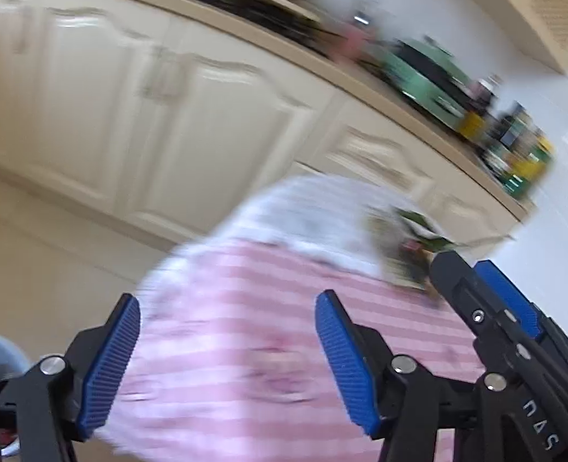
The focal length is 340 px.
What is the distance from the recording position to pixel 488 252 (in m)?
1.088

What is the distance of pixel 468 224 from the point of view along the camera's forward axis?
100.0cm

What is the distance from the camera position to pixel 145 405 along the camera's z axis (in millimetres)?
224

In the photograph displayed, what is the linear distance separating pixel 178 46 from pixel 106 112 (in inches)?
10.80

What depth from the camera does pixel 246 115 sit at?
2.546 feet

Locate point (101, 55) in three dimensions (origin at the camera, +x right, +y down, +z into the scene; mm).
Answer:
(-428, -428, 647)

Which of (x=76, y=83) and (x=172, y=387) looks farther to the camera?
(x=76, y=83)

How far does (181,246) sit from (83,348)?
1.050 metres

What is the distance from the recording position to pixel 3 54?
0.595 metres

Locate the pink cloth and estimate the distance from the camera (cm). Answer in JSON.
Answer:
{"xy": [251, 394], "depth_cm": 20.3}

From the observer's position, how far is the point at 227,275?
26.5 centimetres

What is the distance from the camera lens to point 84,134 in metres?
0.795

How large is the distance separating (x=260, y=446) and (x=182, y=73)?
0.754 meters

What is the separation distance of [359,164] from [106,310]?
82.1cm

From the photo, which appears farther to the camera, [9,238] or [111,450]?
[9,238]

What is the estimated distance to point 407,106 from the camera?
836 millimetres

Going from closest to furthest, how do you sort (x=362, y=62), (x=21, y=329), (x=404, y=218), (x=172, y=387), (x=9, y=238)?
(x=172, y=387)
(x=404, y=218)
(x=21, y=329)
(x=9, y=238)
(x=362, y=62)

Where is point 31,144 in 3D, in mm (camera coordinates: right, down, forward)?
(-771, -266, 799)
